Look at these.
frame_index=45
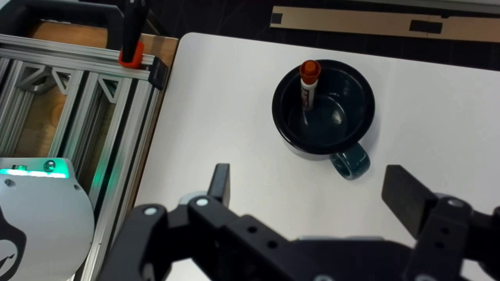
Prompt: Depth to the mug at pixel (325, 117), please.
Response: About 37.4 cm.

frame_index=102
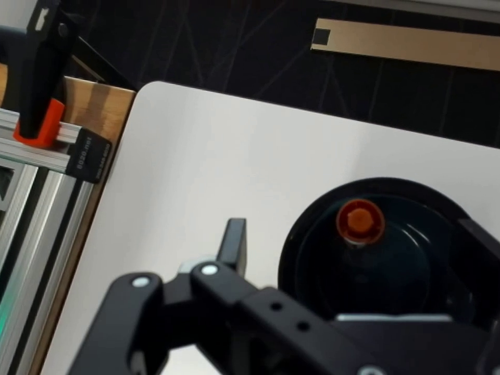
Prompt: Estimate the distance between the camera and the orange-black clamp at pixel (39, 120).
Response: About 29.2 cm.

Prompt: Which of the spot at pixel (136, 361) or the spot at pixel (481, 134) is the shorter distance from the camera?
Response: The spot at pixel (136, 361).

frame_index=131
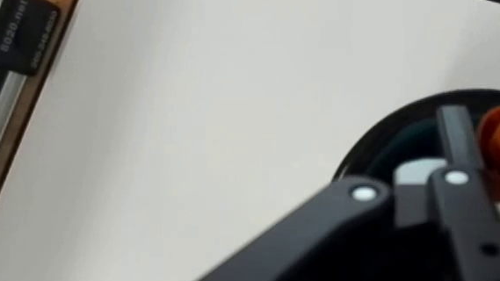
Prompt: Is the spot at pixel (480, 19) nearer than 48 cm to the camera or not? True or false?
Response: True.

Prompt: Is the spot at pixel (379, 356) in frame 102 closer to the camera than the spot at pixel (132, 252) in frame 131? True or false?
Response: True.

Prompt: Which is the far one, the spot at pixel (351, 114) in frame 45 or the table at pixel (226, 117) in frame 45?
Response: The table at pixel (226, 117) in frame 45.

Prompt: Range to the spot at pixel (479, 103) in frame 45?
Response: About 36.5 cm.

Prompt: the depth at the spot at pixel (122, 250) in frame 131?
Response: About 33.0 cm.

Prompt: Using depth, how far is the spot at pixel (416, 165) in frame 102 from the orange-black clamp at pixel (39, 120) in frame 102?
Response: About 28.2 cm.

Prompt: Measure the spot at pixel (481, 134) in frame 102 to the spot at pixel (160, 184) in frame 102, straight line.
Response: About 100.2 cm.

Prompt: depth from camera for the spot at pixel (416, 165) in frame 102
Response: About 28.0 cm.

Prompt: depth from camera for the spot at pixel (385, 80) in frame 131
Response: About 30.6 cm.

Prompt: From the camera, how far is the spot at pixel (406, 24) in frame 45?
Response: About 121.4 cm.

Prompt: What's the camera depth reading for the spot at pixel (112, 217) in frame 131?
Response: About 33.4 cm.

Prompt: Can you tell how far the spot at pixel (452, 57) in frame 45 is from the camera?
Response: About 115.6 cm.

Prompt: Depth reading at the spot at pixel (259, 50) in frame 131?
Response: About 32.4 cm.

